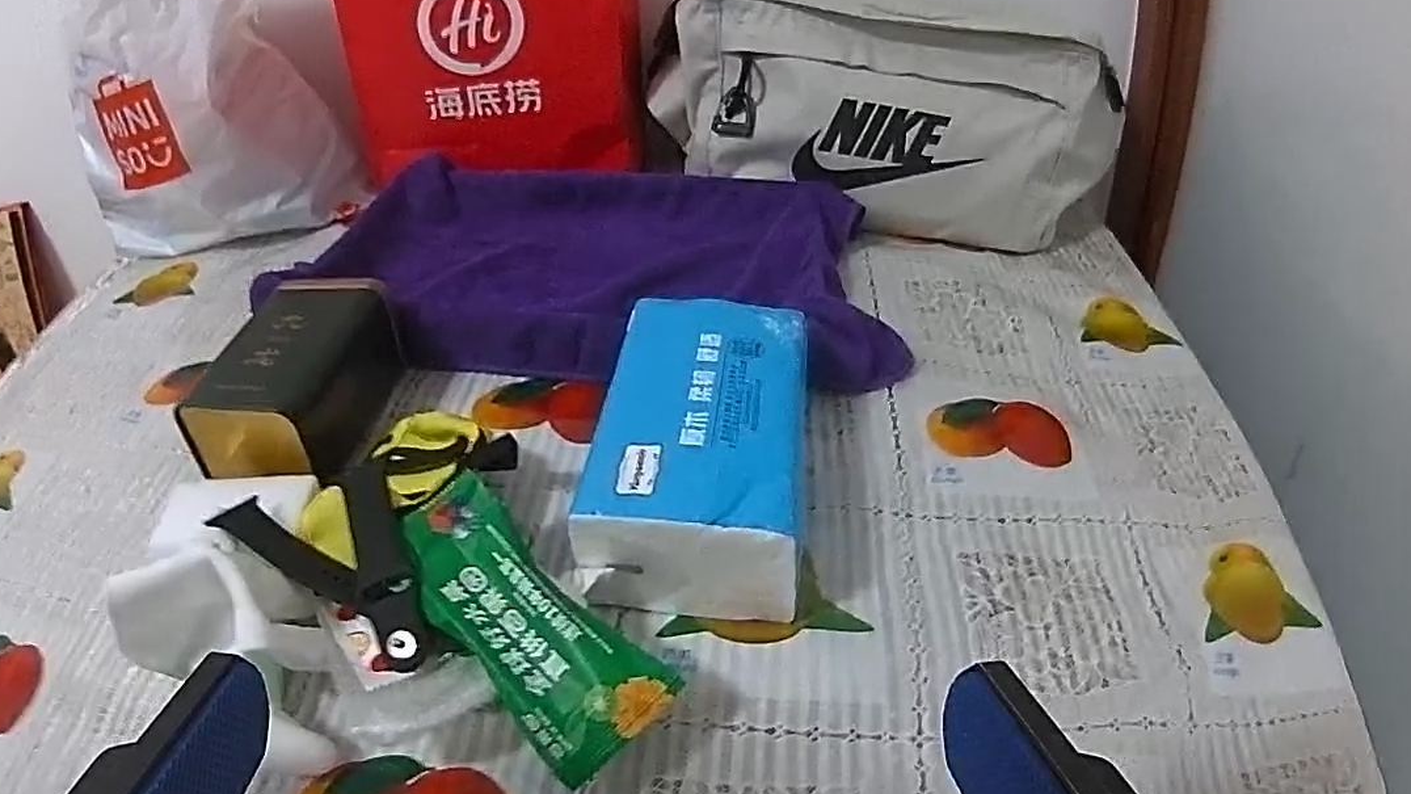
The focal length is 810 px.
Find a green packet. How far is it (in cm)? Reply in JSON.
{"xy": [548, 630], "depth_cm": 28.0}
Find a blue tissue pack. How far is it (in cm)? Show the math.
Position in the image: (700, 446)
Edges: (589, 449), (804, 462)
Apparent span = sqrt((804 - 589)^2 + (462 - 449)^2) = 215 px
Real span: about 8.7 cm
Distance from the camera = focal length * real span / apparent span = 810 * 8.7 / 215 = 32.8 cm
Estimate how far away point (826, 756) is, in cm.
27.3
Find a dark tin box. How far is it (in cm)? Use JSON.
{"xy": [286, 381], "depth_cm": 37.4}
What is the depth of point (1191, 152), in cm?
58.2
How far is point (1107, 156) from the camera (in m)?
0.550
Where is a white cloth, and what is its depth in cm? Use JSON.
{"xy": [194, 591], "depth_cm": 27.8}
